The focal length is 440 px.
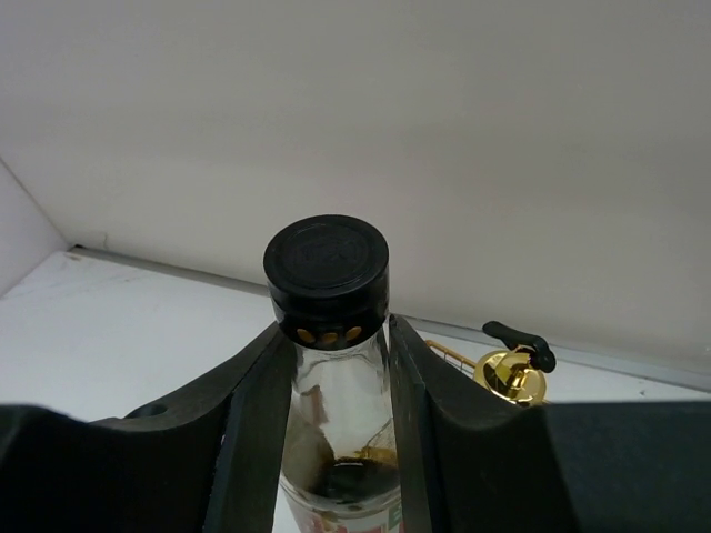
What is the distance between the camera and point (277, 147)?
51.4 centimetres

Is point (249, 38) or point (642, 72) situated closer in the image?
point (642, 72)

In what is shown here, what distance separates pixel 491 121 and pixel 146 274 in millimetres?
613

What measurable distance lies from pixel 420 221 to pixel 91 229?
60.8cm

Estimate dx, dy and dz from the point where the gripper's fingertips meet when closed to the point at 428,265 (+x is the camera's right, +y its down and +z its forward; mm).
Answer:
(96, -24, 420)

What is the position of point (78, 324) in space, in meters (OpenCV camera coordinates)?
(-0.437, 0.086, 0.680)

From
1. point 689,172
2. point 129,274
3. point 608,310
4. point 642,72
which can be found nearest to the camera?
point 642,72

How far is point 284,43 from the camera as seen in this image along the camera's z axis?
1.389 ft

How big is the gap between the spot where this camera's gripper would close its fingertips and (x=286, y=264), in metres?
0.050

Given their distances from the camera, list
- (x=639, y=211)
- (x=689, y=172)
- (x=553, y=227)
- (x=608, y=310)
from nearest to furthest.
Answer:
1. (x=689, y=172)
2. (x=639, y=211)
3. (x=553, y=227)
4. (x=608, y=310)

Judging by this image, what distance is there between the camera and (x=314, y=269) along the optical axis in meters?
0.103

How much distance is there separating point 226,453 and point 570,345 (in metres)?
0.592

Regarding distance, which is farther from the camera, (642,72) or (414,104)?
(414,104)

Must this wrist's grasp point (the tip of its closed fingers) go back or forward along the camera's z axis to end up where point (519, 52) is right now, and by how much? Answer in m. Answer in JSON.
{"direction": "forward", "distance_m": 0.215}

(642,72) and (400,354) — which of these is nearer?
(400,354)

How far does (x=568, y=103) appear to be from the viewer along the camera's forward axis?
0.380m

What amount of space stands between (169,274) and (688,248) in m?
0.722

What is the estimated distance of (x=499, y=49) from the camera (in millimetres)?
367

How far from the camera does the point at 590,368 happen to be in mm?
549

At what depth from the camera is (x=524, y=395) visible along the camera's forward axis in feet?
0.679

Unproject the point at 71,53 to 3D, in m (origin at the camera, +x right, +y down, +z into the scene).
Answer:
(-0.341, -0.257, 0.517)

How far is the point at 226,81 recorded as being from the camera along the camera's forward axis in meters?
0.475

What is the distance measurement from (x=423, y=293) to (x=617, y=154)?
290 mm

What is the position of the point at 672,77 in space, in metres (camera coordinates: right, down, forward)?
(0.248, -0.152, 0.341)

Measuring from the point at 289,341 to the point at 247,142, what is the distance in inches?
17.73

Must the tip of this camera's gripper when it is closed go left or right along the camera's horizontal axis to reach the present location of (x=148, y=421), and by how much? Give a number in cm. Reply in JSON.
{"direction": "left", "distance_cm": 2.6}

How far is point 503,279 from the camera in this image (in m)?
0.542
